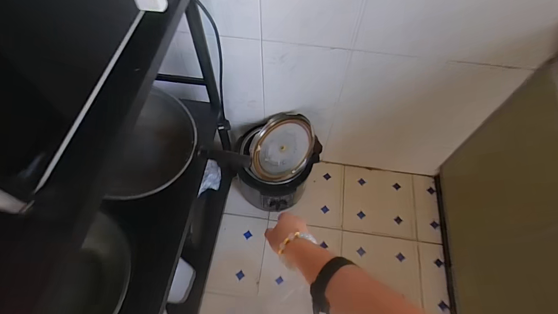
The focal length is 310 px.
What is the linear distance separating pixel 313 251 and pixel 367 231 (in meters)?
0.93

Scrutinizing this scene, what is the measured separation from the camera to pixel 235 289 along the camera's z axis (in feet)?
3.65

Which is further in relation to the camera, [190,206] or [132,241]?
[190,206]

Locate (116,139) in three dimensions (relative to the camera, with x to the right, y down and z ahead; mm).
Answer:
(-228, -25, 435)

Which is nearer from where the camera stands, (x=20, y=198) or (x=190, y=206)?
(x=20, y=198)

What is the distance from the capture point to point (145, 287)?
0.65 meters

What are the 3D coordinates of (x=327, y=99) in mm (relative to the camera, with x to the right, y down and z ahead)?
(167, -197, 1060)

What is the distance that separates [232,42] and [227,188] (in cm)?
58.5

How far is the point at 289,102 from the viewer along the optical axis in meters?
1.11

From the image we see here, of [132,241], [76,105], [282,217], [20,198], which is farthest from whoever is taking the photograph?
[132,241]

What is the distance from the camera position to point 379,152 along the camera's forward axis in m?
1.32

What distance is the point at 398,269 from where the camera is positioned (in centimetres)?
119.7

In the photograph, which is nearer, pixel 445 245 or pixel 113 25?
pixel 113 25

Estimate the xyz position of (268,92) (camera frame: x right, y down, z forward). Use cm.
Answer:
(-3.5, -22.1, 107.6)

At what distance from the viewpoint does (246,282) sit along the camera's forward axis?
113.8cm

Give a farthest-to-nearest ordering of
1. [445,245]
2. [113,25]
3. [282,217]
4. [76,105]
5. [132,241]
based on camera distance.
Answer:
[445,245] → [132,241] → [282,217] → [113,25] → [76,105]

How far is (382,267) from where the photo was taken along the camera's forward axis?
119.9 cm

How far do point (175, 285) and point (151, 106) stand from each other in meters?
0.55

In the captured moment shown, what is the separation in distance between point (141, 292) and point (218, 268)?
0.54 meters

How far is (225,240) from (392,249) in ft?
2.18

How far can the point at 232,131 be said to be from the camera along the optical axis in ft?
4.16

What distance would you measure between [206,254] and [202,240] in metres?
0.05

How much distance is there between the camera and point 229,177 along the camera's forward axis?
126.8 centimetres
